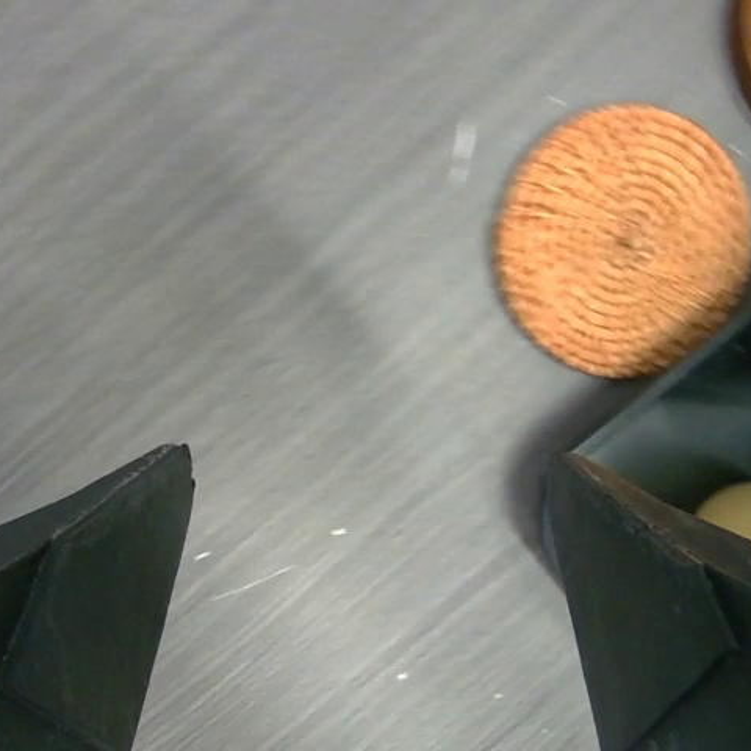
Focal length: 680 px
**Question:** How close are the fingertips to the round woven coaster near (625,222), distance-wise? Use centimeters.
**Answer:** 17.6 cm.

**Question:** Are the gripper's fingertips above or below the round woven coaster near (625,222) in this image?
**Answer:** Below.

